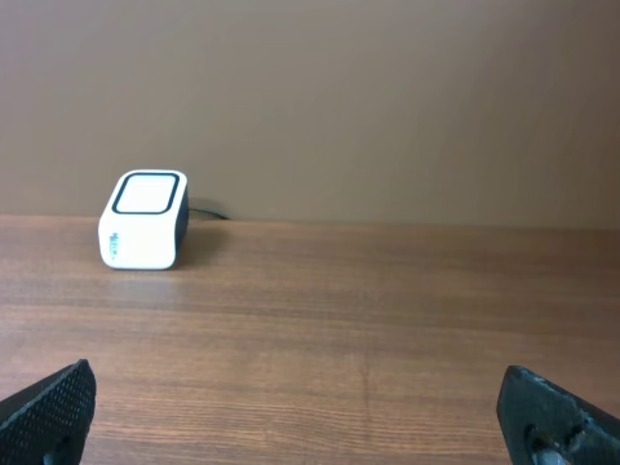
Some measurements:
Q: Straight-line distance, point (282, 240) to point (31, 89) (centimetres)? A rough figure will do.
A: 40 centimetres
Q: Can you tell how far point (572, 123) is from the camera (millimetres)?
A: 596 millimetres
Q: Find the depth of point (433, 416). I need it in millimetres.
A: 321 millimetres
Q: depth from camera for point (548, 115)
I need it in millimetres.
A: 591 millimetres
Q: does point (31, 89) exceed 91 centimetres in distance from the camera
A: nope
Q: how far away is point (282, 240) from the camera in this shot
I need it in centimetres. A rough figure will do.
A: 58 centimetres
